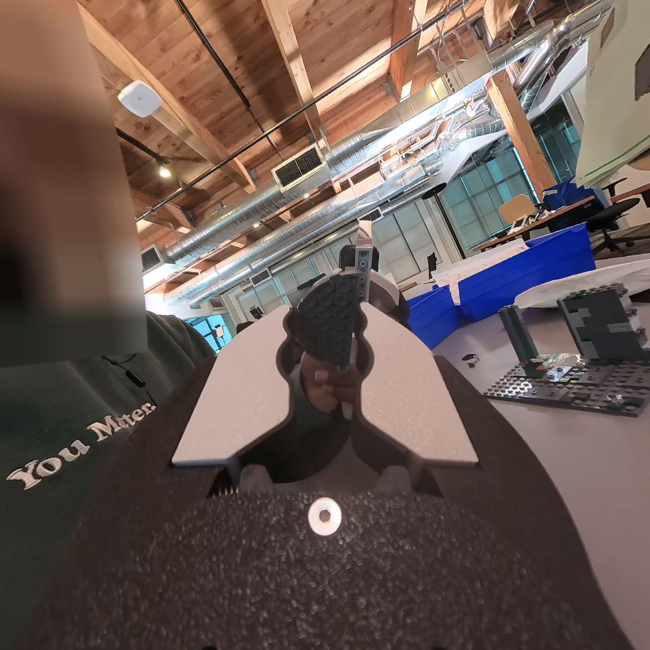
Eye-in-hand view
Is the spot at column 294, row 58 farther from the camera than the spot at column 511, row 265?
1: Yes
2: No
1
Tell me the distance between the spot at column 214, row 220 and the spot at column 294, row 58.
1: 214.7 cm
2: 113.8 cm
1
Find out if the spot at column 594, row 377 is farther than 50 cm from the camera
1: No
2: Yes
1
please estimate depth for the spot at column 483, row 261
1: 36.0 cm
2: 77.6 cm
2
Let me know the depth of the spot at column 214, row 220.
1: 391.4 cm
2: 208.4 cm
1
